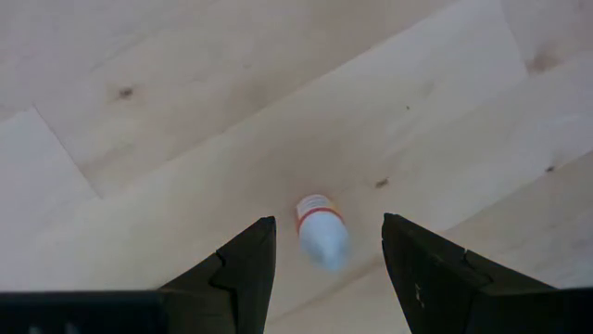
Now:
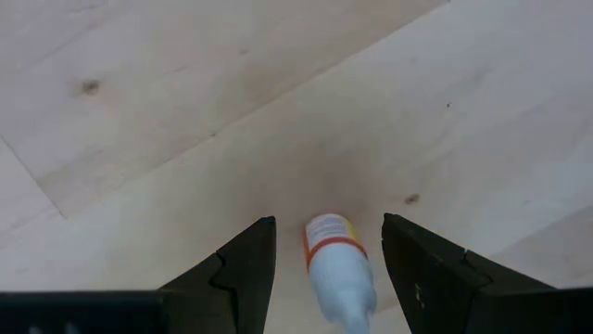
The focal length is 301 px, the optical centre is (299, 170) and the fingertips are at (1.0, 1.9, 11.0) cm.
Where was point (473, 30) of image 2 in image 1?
[423, 52]
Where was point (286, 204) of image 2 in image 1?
[280, 188]
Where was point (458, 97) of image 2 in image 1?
[414, 103]
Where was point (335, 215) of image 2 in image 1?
[320, 196]
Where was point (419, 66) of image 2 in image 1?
[383, 79]
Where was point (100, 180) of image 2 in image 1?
[130, 169]
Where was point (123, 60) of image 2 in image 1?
[152, 73]
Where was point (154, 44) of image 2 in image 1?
[176, 60]
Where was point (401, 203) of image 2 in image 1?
[374, 186]
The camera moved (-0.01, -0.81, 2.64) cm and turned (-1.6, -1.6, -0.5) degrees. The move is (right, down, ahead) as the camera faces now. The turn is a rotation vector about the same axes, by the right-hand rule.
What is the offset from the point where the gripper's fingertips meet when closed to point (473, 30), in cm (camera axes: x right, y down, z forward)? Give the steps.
In image 1: (423, 52)
Lens distortion: small
Without the rotation = (423, 52) rotated by (1.6, 1.6, 0.5) degrees = (436, 42)
Shift in x = 436 - 473 = -37 px
Pixels from centre = 436 - 299 = 137 px
Depth = (focal length * move right - pixels from centre * move ahead) / shift = (301 * (-0.01) - 137 * 2.64) / (-37) = (-3.01 - 361.68) / (-37) = -364.69 / (-37) = 9.9 cm
Right of the camera = (x - centre x) * depth / focal length = (473 - 299) * 9.9 / 301 = 5.7 cm
Down from the camera = (y - centre y) * depth / focal length = (30 - 170) * 9.9 / 301 = -4.6 cm
From the fingertips = (right, down, depth) - fingertips = (5.7, -4.6, 9.9) - (1.0, 1.9, 11.0) = (4.7, -6.5, -1.1) cm
Between the fingers? no
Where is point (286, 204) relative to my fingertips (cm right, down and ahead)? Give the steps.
In image 1: (280, 188)
Lens distortion: small
Without the rotation = (280, 188) rotated by (1.6, 1.6, 0.5) degrees = (288, 179)
Shift in y = 179 - 204 = -25 px
Pixels from centre = 179 - 170 = 9 px
Depth = (focal length * move down - pixels from centre * move ahead) / shift = (301 * (-0.81) - 9 * 2.64) / (-25) = (-243.81 - 23.76) / (-25) = -267.57 / (-25) = 10.7 cm
Right of the camera = (x - centre x) * depth / focal length = (286 - 299) * 10.7 / 301 = -0.5 cm
Down from the camera = (y - centre y) * depth / focal length = (204 - 170) * 10.7 / 301 = 1.2 cm
From the fingertips = (right, down, depth) - fingertips = (-0.5, 1.2, 10.7) - (1.0, 1.9, 11.0) = (-1.5, -0.7, -0.3) cm
Between the fingers? yes
